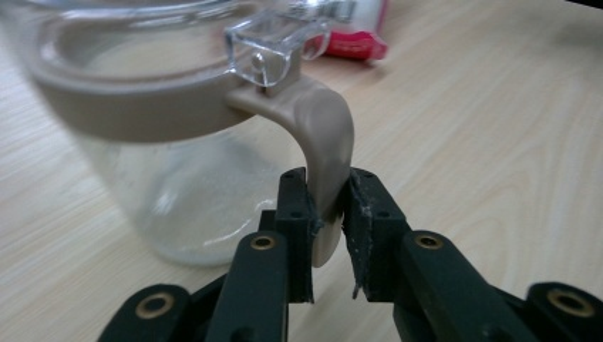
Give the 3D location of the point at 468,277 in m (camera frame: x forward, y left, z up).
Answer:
(0.057, -0.031, -0.020)

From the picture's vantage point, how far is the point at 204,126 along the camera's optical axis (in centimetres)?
9.1

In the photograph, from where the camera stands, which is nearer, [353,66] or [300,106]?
[300,106]

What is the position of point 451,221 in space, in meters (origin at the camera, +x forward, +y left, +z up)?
(0.160, -0.078, -0.026)

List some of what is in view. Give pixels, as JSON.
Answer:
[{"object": "clear latch", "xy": [275, 49]}]

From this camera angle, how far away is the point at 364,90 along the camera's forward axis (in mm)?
236

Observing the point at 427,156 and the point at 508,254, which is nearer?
the point at 508,254

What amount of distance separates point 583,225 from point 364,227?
15.7cm

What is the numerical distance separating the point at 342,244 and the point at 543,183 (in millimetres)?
132

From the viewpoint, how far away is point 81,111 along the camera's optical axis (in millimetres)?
88

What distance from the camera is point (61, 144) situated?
0.19 m

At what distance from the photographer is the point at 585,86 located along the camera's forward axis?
9.96 inches

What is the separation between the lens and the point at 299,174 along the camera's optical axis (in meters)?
0.10

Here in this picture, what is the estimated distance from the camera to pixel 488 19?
33.7 centimetres

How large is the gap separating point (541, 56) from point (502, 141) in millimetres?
150

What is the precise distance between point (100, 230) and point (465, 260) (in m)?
0.16

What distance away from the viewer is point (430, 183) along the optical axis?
0.18 metres

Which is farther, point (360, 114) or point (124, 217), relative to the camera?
point (360, 114)
